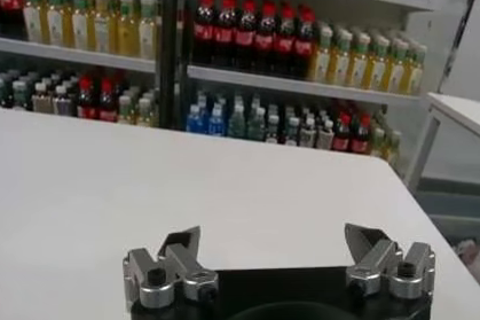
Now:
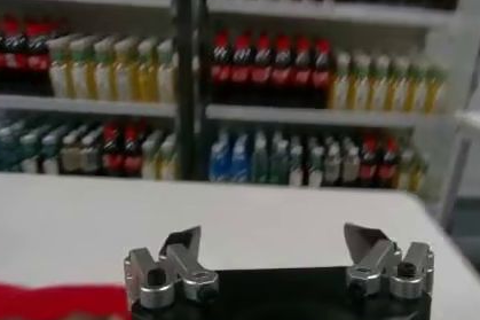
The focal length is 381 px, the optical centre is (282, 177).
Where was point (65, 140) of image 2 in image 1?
[37, 87]
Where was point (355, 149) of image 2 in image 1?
[330, 122]
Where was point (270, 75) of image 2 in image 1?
[254, 40]
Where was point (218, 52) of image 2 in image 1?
[203, 10]
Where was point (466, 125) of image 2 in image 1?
[437, 107]
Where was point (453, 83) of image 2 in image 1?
[428, 65]
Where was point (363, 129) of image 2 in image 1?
[341, 102]
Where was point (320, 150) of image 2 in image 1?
[296, 120]
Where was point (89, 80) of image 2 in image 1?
[66, 26]
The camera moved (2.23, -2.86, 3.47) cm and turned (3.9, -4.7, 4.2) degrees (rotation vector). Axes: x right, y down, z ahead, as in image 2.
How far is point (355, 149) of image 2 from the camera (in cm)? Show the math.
Same point in image 1: (330, 122)
Lens distortion: small
Corrected for the turn = (330, 122) rotated by (-3.9, 4.7, -4.2) degrees = (358, 143)
Shift in y = 143 - 149 = -6 px, too small to triangulate
Depth ≈ 146.8 cm
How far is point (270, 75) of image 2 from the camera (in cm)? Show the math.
Same point in image 1: (254, 40)
Lens distortion: small
Corrected for the turn = (254, 40) rotated by (-3.9, 4.7, -4.2) degrees = (277, 70)
Shift in x = 277 - 270 = 7 px, too small to triangulate
Depth ≈ 134.1 cm
